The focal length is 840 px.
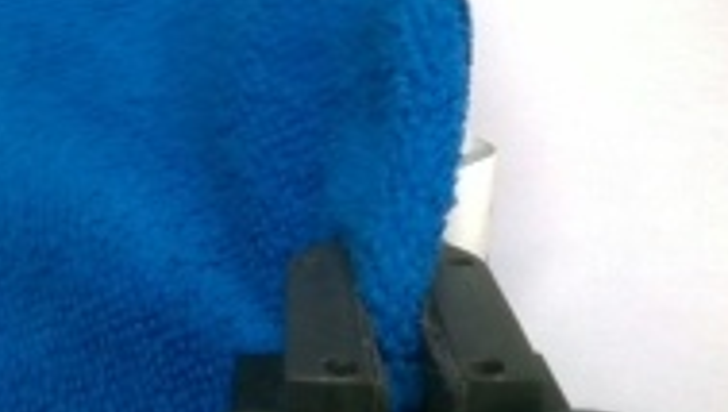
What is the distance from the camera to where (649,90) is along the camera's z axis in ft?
0.59

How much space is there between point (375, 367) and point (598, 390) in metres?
0.08

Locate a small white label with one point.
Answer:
(475, 194)

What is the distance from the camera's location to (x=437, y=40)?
12.0 cm

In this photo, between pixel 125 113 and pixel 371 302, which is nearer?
pixel 371 302

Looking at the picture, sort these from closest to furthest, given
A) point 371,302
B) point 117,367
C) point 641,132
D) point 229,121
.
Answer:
point 371,302 < point 117,367 < point 229,121 < point 641,132

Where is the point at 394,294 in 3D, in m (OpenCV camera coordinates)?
(0.003, 0.010, 0.096)

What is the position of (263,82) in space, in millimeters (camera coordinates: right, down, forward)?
(-17, -20, 138)

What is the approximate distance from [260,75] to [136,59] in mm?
32

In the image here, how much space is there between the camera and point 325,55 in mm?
133

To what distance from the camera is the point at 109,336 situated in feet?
0.40

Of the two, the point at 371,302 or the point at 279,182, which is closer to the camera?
the point at 371,302

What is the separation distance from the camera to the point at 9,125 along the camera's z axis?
145 millimetres

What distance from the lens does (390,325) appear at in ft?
0.31

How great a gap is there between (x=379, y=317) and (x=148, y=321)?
42mm

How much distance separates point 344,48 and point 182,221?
0.122 feet

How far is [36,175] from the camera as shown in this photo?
13.6cm

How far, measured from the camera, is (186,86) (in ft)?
0.49
